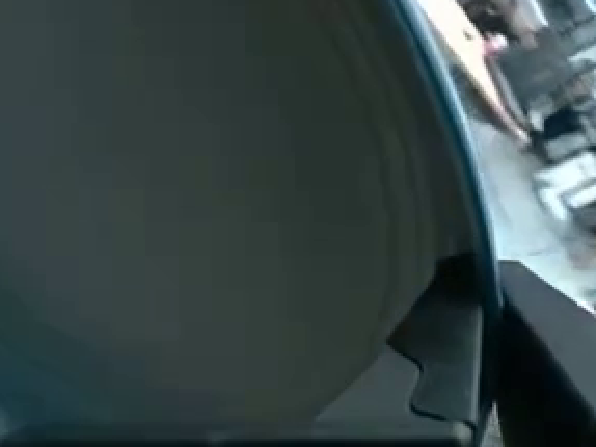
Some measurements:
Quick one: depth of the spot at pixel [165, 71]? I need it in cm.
Looks like 13.1 centimetres.

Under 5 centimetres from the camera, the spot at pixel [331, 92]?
no

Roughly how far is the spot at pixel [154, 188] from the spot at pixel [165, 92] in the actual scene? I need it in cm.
It's about 2.4 centimetres.

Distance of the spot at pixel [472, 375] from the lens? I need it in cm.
Somewhere near 6.6 centimetres.

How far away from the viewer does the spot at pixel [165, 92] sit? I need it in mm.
I'd say 134 millimetres.

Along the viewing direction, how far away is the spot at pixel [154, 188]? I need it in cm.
That's 14.9 centimetres.

